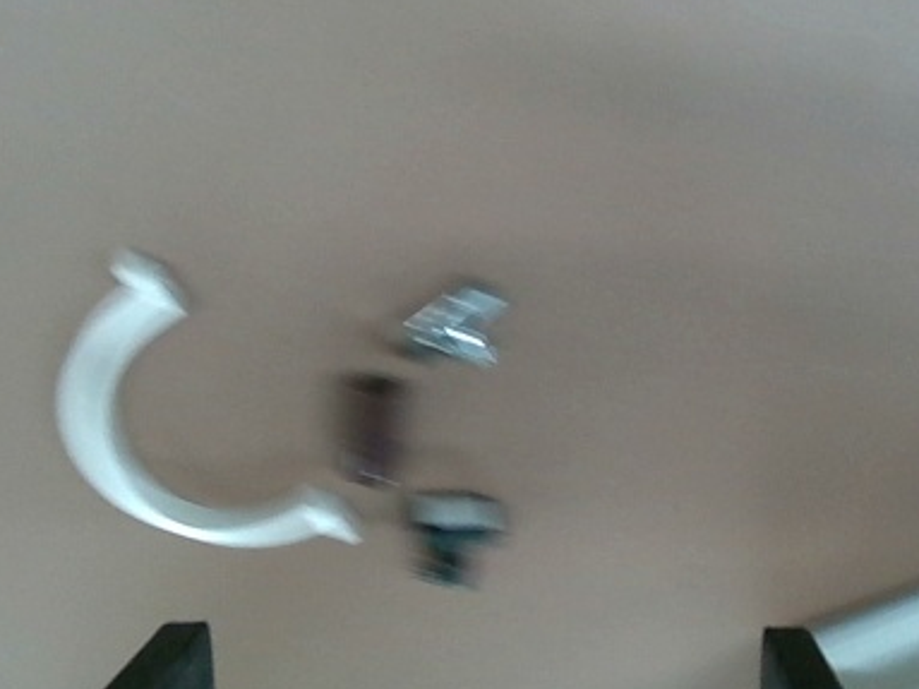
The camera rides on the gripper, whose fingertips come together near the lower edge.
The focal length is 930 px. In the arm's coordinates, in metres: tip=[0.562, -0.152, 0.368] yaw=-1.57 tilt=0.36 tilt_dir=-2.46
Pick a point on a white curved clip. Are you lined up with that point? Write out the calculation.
White curved clip: at (145, 303)
Going straight down, the gripper lands at: (364, 203)
Error right in the image ≈ -0.118 m
Error up in the image ≈ -0.043 m
Image right, in the arm's axes = (cos(yaw), sin(yaw)) = (cos(-1.57), sin(-1.57)) = (0.001, -1.000)
Image up, in the arm's axes = (-sin(yaw), cos(yaw)) = (1.000, 0.001)
Move = error right · image right + error up · image up = -0.118 · (0.001, -1.000) + (-0.043) · (1.000, 0.001) = (-0.043, 0.118) m
Target = tip + move = (0.562, -0.152) + (-0.043, 0.118) = (0.519, -0.034) m
Distance to move = √((-0.043)² + 0.118²) = 0.126 m
Lined up (within 0.02 m)? 0.126 ≥ 0.02, so no
